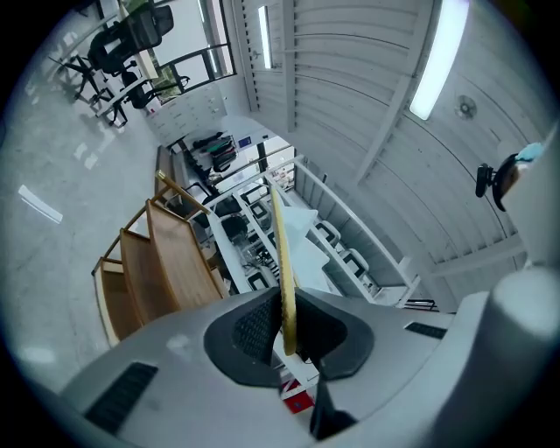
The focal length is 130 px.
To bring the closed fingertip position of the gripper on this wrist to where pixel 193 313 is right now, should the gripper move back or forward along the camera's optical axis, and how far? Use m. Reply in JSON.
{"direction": "back", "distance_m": 0.048}

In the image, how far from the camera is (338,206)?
4.568ft

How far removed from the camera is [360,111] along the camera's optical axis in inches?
51.51

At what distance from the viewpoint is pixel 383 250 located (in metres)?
1.059

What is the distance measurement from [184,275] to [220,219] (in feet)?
4.405

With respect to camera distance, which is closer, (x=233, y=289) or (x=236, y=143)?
(x=233, y=289)

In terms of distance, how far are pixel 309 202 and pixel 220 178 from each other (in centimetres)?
432.1

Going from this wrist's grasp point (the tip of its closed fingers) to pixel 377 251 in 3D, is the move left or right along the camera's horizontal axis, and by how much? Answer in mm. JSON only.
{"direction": "right", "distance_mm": 954}

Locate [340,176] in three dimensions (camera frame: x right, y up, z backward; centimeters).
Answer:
(101.5, 84.0, -214.6)

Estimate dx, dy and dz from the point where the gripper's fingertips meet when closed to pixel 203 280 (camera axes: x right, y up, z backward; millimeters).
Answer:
(-352, -191, -391)

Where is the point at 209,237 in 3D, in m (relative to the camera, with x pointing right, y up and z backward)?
(-1.084, -0.199, -1.818)

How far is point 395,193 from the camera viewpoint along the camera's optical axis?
159.0 centimetres

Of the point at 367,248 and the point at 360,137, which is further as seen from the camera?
the point at 360,137

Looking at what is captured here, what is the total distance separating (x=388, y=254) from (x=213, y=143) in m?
4.490

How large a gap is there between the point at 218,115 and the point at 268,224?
3.309 meters

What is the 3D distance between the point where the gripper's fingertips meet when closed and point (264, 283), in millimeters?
1214

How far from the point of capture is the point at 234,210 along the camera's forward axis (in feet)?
6.107

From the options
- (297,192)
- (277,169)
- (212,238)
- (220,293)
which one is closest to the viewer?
(220,293)

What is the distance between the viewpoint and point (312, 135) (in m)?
2.328

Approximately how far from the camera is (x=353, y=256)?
117.1cm

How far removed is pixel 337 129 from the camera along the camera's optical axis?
5.951ft

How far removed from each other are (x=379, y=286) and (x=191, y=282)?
1.969m

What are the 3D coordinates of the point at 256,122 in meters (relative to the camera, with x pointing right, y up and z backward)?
(-0.845, 3.303, -3.673)

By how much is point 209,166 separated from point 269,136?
2.372m

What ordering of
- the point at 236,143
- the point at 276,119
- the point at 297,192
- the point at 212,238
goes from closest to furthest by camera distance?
1. the point at 212,238
2. the point at 297,192
3. the point at 276,119
4. the point at 236,143

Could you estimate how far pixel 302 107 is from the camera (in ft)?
6.766

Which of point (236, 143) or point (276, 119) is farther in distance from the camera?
point (236, 143)
